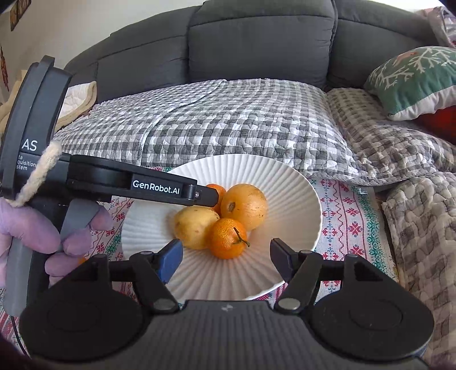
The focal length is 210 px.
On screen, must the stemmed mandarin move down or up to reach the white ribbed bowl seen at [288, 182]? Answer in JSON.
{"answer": "up"}
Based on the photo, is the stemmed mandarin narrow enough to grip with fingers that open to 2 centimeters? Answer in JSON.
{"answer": false}
